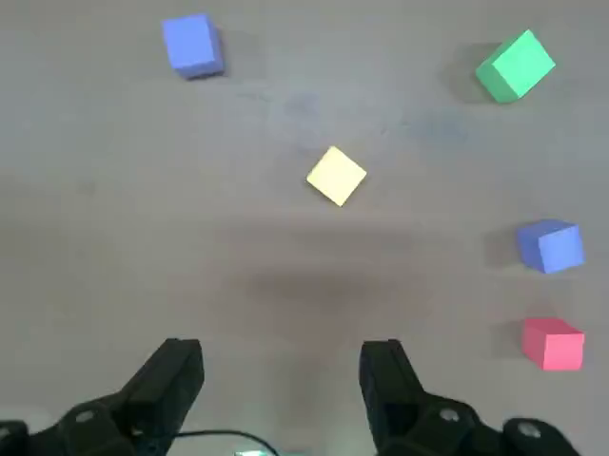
Along the camera's viewing axis, the point at (478, 182) is 57.9 centimeters out.
The scene depth at the point at (290, 138) is 56.7 centimeters.
Looking through the camera, the point at (496, 89) is about 52.3 centimeters away.
The distance from the camera to the point at (63, 15) is 53.3 centimeters.
